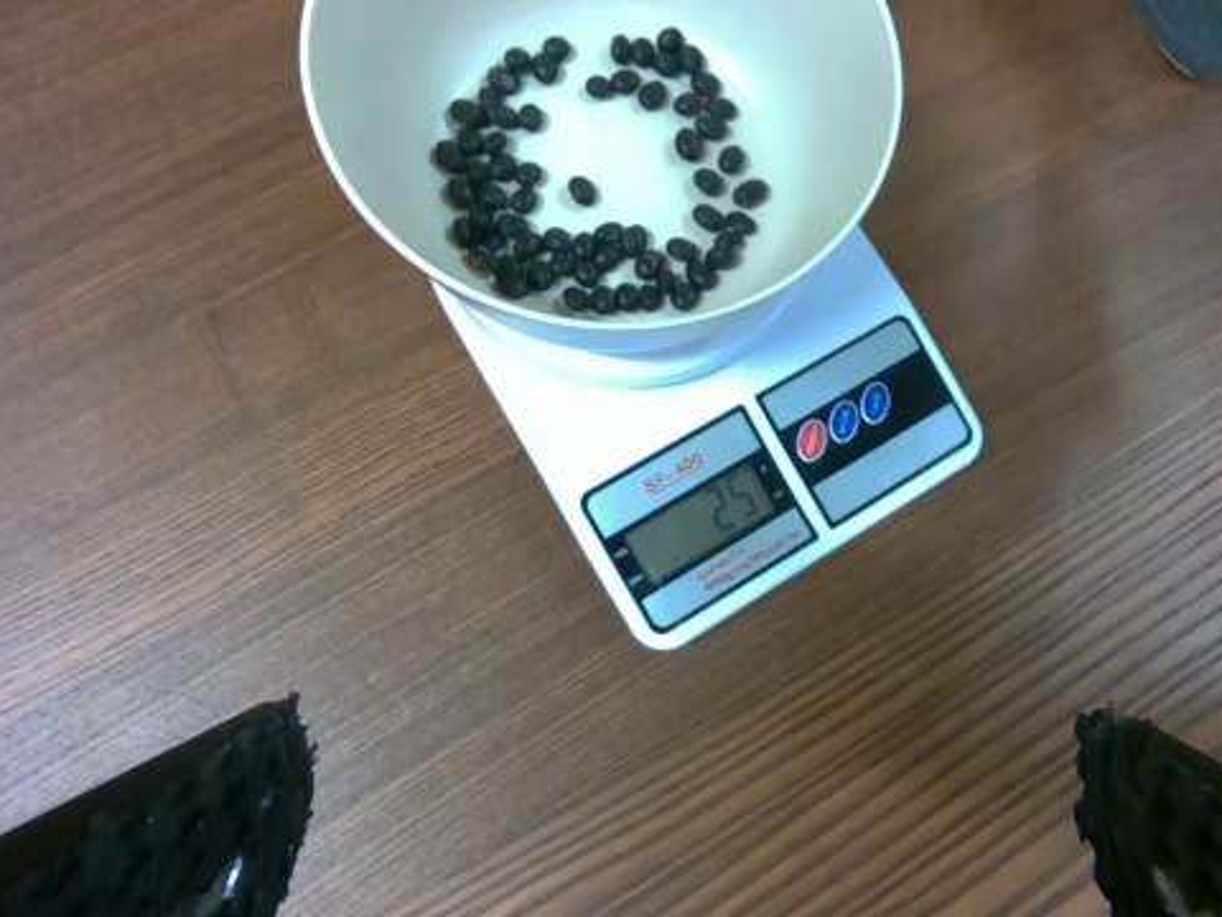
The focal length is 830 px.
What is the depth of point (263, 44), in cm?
32.7
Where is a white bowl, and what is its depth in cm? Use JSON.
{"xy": [803, 59], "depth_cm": 28.1}
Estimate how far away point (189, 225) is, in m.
0.308
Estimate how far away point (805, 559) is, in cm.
29.7
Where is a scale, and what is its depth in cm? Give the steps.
Position in the image: (729, 454)
Endpoints: (542, 475), (892, 275)
Size in the image = √((892 − 542)² + (475 − 275)²) = 403 px
Physical size ≈ 15.0 cm
Depth = focal length × physical size ÷ size in the image = 830 × 15.0 ÷ 403 = 30.9 cm
